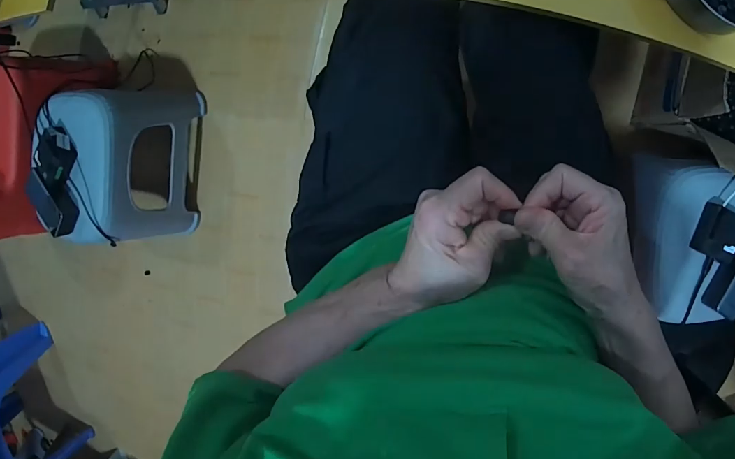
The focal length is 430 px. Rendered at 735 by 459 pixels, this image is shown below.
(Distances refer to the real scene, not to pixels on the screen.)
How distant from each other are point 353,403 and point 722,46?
0.43 metres

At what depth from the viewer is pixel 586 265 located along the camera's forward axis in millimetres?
240

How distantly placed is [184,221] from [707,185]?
3.166ft

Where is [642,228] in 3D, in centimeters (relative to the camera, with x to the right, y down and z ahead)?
(40.3, 0.2, 54.4)

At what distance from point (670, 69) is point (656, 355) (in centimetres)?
57.9

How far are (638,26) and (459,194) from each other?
23.2cm

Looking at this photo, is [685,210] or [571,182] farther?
[685,210]

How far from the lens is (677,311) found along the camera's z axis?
517mm

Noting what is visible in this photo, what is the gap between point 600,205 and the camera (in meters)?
0.25

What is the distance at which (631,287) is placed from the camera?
0.796ft

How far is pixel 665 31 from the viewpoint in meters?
0.28

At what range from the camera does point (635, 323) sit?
250 millimetres

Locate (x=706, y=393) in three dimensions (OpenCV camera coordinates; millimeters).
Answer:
(740, 406, 705)

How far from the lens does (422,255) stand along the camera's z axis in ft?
0.93

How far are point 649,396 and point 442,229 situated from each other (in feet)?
0.68

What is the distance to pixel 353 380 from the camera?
243mm

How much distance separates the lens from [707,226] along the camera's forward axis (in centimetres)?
46.5

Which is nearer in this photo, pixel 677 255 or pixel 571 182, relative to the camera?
pixel 571 182

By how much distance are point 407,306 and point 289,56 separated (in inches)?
28.06

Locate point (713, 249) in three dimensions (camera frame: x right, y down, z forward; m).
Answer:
(0.481, 0.037, 0.465)
